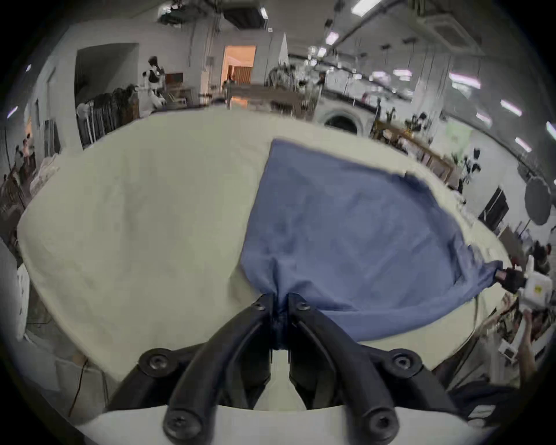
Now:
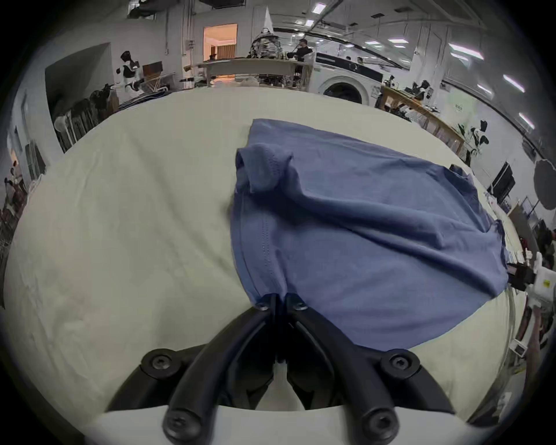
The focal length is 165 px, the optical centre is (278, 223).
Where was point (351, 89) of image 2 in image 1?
[349, 121]
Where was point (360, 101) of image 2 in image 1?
[355, 132]
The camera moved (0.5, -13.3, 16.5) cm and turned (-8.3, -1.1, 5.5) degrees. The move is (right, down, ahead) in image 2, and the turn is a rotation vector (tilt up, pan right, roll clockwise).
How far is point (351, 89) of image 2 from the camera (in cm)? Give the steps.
Same point in image 1: (349, 121)
Lens distortion: too large to triangulate
Estimated depth: about 95.7 cm
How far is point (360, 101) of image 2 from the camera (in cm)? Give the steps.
Same point in image 1: (355, 132)
Lens distortion: too large to triangulate
Estimated depth: about 102.4 cm
